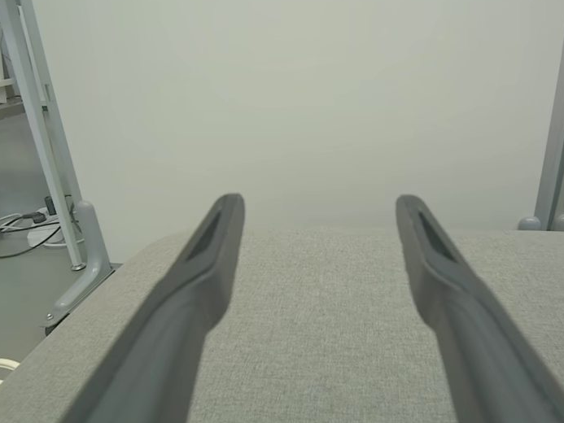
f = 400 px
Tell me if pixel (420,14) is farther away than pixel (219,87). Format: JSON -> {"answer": false}
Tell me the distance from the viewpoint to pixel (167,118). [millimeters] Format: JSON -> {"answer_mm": 797}
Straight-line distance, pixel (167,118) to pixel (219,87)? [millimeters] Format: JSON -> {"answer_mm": 130}
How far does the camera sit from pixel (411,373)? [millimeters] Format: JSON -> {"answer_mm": 281}
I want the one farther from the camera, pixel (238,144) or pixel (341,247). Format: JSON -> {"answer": "pixel (238,144)"}
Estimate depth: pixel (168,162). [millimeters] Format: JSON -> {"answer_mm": 841}
